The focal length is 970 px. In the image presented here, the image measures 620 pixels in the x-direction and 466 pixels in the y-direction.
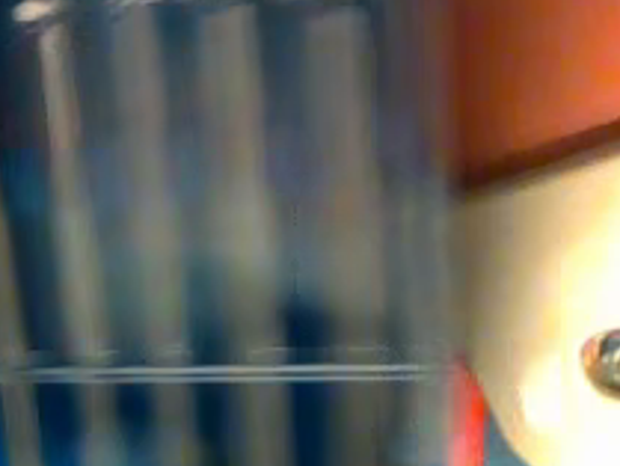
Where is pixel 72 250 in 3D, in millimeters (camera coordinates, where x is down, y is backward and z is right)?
(2, -105, -26)

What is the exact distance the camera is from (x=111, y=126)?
103mm

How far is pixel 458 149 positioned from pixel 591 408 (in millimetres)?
33

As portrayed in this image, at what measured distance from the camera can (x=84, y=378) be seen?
0.11 metres

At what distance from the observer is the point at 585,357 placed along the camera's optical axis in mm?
109

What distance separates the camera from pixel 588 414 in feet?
0.36

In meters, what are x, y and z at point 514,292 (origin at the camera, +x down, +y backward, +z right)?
(0.007, -0.108, 0.022)

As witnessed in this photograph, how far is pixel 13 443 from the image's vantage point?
108mm

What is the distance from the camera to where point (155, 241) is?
10.4 centimetres

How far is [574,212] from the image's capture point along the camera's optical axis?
4.14 inches

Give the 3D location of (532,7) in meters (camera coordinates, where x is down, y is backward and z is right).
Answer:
(-0.022, -0.102, 0.022)

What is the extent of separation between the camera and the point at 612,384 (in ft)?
0.36

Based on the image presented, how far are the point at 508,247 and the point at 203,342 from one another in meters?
0.03

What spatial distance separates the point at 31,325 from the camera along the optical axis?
0.348ft
